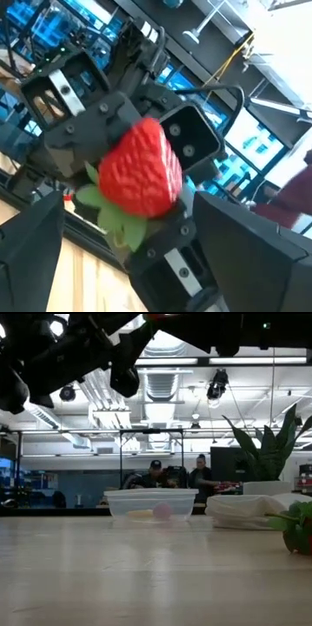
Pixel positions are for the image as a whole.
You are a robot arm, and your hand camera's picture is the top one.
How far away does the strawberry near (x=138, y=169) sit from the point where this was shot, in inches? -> around 3.9 inches
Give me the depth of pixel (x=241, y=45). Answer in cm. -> around 435.6 centimetres
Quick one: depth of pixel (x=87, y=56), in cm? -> around 18.9 centimetres
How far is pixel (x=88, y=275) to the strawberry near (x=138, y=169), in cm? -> around 49.6 centimetres
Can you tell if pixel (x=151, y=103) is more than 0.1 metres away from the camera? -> yes
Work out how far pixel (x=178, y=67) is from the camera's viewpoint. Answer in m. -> around 4.316 metres
